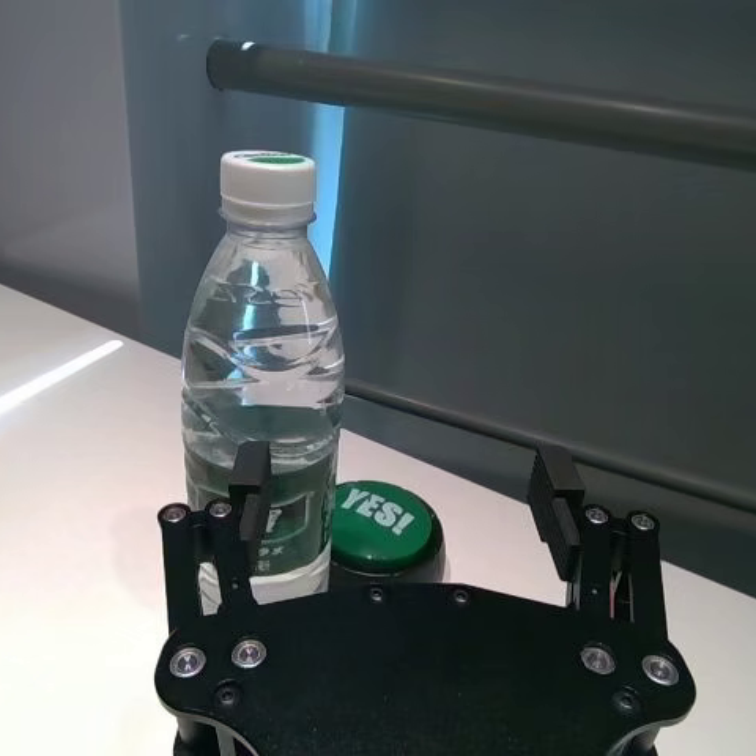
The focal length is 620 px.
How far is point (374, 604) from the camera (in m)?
0.11
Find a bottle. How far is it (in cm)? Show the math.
Pixel: (260, 347)
Edge pixels: (183, 377), (342, 377)
Size in the image = 342 - 183 = 159 px
Real size ≈ 5.7 cm
Depth = focal length * real size / size in the image = 620 * 5.7 / 159 = 22.2 cm
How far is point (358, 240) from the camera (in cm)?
94.7
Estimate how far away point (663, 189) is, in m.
0.75
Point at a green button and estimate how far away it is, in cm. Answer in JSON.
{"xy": [380, 520], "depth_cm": 33.7}
